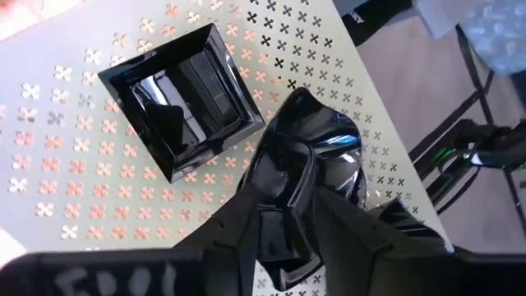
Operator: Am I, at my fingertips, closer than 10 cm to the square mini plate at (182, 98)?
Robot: yep
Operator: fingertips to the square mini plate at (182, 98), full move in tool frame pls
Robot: left by 5.4 cm, up by 3.3 cm, forward by 4.5 cm
